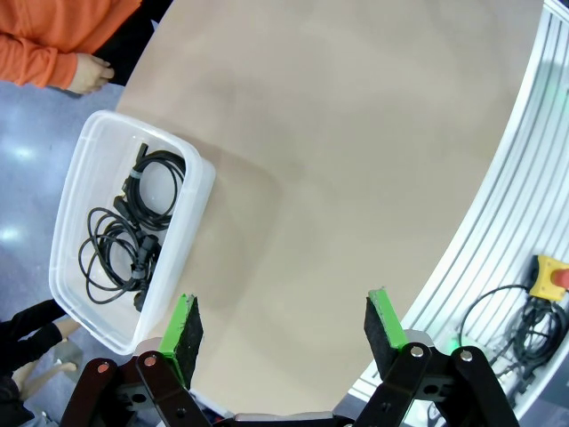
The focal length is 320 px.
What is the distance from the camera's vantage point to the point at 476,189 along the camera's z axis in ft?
1.32

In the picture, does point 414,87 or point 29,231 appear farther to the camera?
point 29,231

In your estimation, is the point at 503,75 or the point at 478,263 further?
the point at 478,263

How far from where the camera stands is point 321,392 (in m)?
0.48

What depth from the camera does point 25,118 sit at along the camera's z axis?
173.0 centimetres

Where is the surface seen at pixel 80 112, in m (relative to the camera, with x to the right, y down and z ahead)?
(-1.219, -0.645, 1.592)

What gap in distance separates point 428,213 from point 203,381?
474mm

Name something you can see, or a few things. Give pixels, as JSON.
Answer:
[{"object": "clear plastic bin", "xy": [191, 214]}]

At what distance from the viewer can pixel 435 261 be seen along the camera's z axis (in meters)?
0.43

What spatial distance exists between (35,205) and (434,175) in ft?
7.67

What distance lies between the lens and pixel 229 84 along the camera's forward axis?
0.46 m

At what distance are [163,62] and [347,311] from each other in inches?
19.98

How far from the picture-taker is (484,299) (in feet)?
1.79

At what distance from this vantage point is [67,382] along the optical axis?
72.39 inches

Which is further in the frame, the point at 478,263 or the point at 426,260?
the point at 478,263

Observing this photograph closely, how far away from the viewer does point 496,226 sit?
1.739 feet

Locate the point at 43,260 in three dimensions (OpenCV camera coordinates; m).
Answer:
(-1.655, 0.276, 1.773)

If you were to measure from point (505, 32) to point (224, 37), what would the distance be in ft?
1.51
